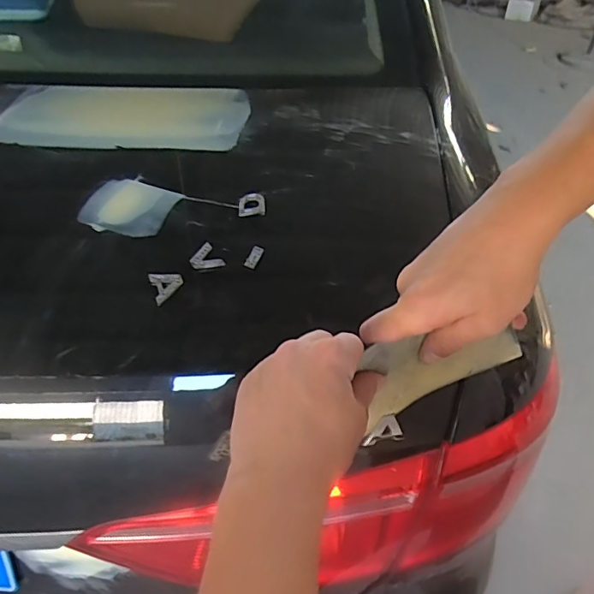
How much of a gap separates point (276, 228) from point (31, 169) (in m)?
0.234

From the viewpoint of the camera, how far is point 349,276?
390mm

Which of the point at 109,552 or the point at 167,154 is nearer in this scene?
the point at 109,552

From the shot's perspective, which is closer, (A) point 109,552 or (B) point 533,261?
(B) point 533,261

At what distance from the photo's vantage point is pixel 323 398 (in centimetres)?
25.0

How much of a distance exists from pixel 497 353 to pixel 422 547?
0.228 metres

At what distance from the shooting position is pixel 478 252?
0.273m

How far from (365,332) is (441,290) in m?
0.060

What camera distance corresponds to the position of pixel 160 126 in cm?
51.2

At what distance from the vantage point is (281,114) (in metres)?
0.547

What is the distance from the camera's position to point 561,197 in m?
0.266

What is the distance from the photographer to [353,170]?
0.486 metres

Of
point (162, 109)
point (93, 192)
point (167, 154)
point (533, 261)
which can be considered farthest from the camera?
point (162, 109)

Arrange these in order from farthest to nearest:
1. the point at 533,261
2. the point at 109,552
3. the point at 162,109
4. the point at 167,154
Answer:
the point at 162,109 → the point at 167,154 → the point at 109,552 → the point at 533,261

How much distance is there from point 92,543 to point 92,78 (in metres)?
0.504

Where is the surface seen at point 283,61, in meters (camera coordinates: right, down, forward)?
(-0.017, -0.303, 0.615)

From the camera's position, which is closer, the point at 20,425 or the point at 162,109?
the point at 20,425

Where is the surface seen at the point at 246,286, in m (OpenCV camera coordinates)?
(-0.040, -0.008, 0.371)

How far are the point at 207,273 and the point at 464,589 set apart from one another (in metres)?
0.566

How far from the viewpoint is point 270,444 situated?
23.2cm

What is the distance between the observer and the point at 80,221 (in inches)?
15.99

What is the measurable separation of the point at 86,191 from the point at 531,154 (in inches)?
14.19

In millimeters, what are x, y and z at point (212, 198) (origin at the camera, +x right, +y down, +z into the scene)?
(-77, -89, 435)
